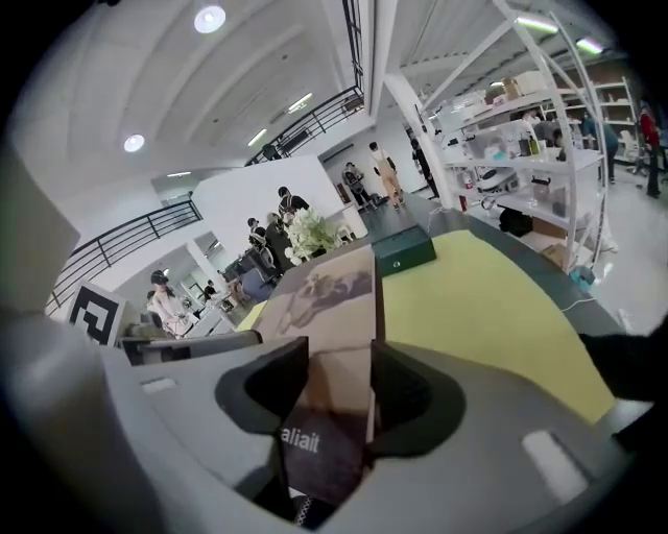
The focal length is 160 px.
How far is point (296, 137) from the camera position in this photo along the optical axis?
164.02 inches

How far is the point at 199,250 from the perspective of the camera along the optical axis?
3.71 meters

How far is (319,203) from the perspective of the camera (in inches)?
133.21

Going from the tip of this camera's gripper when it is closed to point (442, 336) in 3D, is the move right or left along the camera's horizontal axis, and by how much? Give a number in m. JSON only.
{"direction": "right", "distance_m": 0.203}

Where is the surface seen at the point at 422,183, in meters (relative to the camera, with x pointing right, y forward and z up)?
(3.016, 4.945, 2.851)

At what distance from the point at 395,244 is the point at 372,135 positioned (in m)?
5.75

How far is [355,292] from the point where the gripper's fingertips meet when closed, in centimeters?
3.9

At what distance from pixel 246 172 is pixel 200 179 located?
4296mm

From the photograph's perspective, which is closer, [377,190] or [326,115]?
[326,115]

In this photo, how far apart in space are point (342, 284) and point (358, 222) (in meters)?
3.12

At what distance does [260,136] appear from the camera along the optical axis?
591.7 cm

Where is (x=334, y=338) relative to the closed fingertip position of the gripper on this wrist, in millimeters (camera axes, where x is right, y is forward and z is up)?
(4, 0, -2)

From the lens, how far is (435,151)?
1.84m

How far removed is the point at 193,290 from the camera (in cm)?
664.5

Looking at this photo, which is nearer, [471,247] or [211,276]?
[471,247]

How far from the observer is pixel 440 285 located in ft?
1.16

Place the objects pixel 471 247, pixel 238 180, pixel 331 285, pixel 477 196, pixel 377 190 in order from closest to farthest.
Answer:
pixel 331 285 < pixel 471 247 < pixel 477 196 < pixel 238 180 < pixel 377 190

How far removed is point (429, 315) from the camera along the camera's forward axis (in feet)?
1.00

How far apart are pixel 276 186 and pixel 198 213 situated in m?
3.04

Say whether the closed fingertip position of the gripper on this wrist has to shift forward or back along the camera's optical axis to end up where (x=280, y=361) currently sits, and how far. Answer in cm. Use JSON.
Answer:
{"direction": "back", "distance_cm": 3.1}

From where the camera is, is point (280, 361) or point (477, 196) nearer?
point (280, 361)

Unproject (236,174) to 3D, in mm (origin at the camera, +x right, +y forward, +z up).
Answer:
(-2530, 3229, 2177)

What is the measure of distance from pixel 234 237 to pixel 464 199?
549.2cm

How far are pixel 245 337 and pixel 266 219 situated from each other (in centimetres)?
412.1

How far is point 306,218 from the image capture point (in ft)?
1.59

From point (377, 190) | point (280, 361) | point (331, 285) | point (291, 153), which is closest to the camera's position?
point (280, 361)

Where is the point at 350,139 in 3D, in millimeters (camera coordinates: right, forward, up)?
(393, 4453, 4082)
